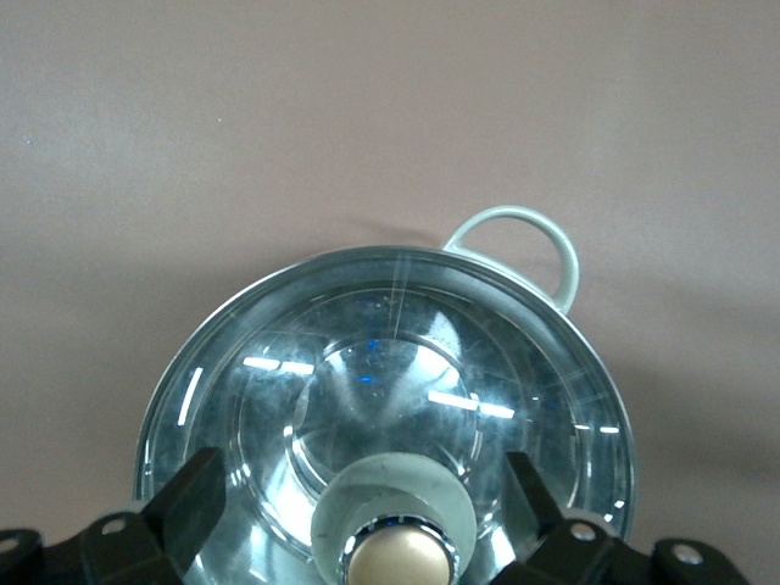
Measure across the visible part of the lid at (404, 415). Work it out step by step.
Real size: about 22.6 cm
Edge pixels: (146, 415), (624, 415)
Size in pixels = 624 - 146 = 478 px
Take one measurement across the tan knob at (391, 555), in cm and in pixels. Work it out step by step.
Real size: about 3.4 cm
Edge pixels: (352, 555), (447, 555)
Size in pixels = 447 - 352 = 95 px
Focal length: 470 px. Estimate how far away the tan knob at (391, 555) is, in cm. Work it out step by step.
Distance from the camera = focal length * real size / size in pixels = 470 * 3.4 / 95 = 16.8 cm
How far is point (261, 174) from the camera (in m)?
0.344
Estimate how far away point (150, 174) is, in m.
0.339
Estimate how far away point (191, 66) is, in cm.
33.5
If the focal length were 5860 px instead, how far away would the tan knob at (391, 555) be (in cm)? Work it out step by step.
Distance from the camera = focal length * real size / size in pixels = 5860 * 3.4 / 95 = 209.7 cm
